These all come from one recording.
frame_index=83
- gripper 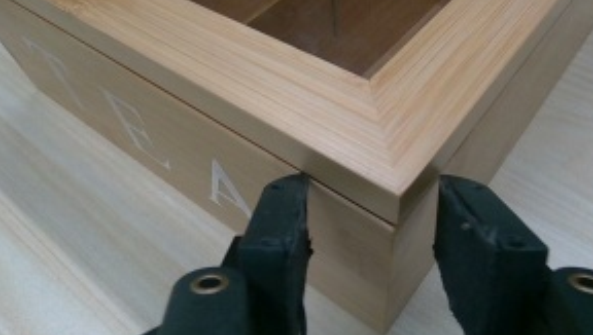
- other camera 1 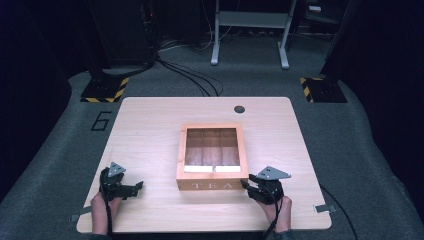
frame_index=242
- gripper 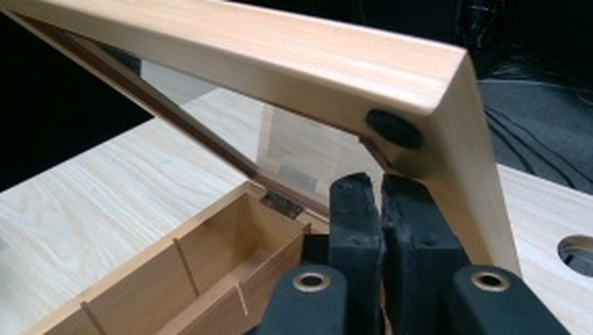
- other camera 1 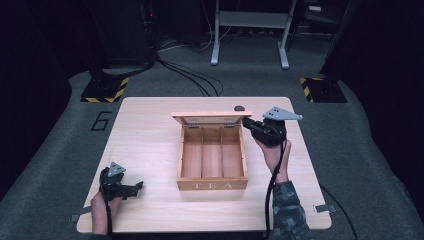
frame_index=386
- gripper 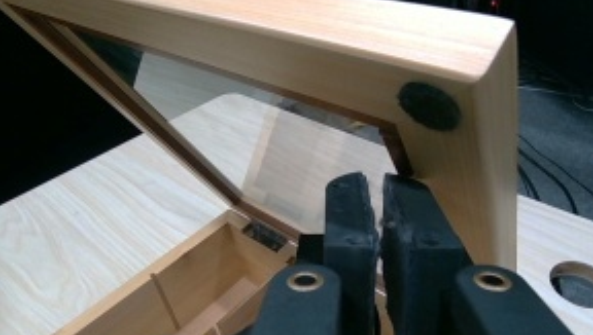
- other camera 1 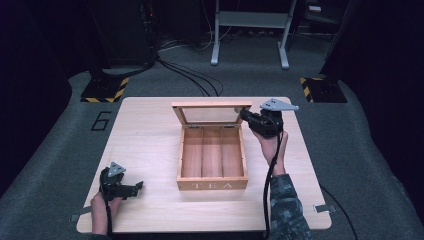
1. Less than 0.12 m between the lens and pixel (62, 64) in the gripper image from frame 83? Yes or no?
No.
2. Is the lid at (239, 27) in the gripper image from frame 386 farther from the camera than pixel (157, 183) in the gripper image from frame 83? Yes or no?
No.
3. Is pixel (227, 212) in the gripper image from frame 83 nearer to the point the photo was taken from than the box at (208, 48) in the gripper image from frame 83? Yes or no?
No.
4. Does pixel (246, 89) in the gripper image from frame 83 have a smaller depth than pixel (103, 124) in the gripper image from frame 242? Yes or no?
Yes.
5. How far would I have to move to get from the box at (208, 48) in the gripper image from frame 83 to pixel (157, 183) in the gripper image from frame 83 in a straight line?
Approximately 0.119 m.
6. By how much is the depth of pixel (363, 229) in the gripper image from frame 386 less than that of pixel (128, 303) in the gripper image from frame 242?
0.235 m.
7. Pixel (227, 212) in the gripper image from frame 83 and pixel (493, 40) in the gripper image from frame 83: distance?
Approximately 0.114 m.
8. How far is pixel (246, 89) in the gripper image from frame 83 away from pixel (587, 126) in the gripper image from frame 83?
Approximately 0.179 m.
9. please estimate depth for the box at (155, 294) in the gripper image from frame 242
Approximately 0.333 m.
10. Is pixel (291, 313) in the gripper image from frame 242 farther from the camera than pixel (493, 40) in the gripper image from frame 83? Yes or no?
No.
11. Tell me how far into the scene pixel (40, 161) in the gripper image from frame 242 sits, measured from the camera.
Approximately 1.097 m.
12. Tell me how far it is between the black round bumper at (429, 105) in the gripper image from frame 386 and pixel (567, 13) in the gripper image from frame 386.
Approximately 2.085 m.
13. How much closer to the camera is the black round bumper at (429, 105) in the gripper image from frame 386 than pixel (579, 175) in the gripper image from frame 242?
1.328 m.
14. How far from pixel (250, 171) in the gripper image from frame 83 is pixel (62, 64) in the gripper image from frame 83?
Approximately 0.115 m.
